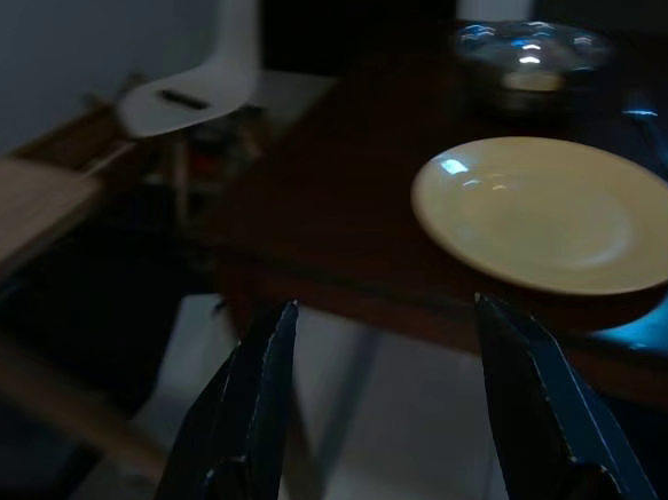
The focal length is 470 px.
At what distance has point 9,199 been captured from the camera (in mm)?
413

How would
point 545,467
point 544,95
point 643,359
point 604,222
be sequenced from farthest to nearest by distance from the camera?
point 544,95 → point 604,222 → point 643,359 → point 545,467

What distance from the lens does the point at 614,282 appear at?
11.52 inches

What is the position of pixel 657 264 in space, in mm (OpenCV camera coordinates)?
(210, 10, 296)

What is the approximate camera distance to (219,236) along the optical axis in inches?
14.99

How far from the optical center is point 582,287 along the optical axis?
28.9 cm

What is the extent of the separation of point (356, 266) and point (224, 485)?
0.277 m

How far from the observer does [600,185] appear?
1.268 feet

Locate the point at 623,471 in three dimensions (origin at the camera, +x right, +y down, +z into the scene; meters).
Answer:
(0.038, 0.029, 0.060)

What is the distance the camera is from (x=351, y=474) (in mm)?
856

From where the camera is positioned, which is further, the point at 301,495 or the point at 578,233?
the point at 301,495

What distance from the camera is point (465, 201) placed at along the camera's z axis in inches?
14.48

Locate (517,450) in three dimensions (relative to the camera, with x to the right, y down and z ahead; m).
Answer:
(0.032, 0.035, 0.079)

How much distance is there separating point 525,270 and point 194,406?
0.887ft

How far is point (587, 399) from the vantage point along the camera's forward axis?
0.071m

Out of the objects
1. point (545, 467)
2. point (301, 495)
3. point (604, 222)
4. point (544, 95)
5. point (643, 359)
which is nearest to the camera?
point (545, 467)

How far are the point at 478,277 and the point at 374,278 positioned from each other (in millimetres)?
73

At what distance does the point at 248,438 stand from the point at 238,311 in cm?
37.1

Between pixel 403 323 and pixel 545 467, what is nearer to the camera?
pixel 545 467

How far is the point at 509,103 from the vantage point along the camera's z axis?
1.589ft

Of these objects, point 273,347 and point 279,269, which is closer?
point 273,347

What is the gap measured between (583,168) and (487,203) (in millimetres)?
108

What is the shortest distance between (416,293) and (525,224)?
0.104 m
